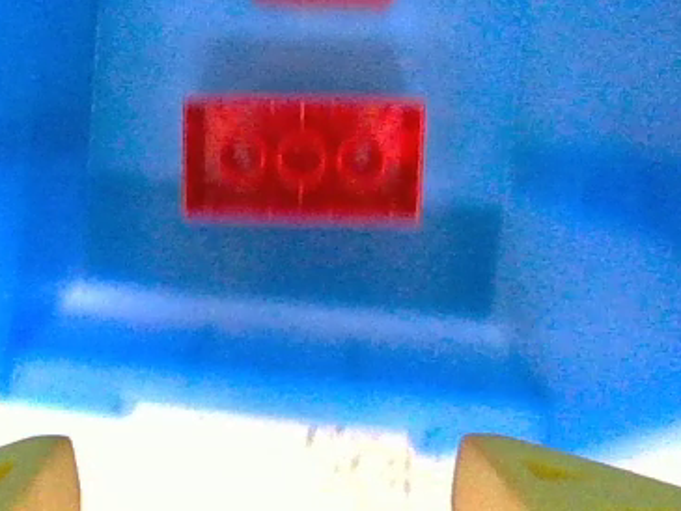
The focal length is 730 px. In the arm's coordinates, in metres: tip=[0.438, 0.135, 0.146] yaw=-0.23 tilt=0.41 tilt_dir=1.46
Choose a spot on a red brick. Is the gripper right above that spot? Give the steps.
Red brick: at (303, 159)
Where the gripper would land: (286, 292)
Error right in the image ≈ 0.005 m
Error up in the image ≈ 0.039 m
Image right, in the arm's axes = (cos(yaw), sin(yaw)) = (cos(-0.23), sin(-0.23)) = (0.974, -0.228)
Image up, in the arm's axes = (-sin(yaw), cos(yaw)) = (0.228, 0.974)
Move = error right × image right + error up × image up = 0.005 × (0.974, -0.228) + 0.039 × (0.228, 0.974) = (0.014, 0.037) m
Goal = tip + move = (0.438, 0.135) + (0.014, 0.037) = (0.452, 0.172) m
Length of the move = √(0.014² + 0.037²) = 0.040 m
Lined up (within 0.02 m)? 0.040 ≥ 0.02, so no
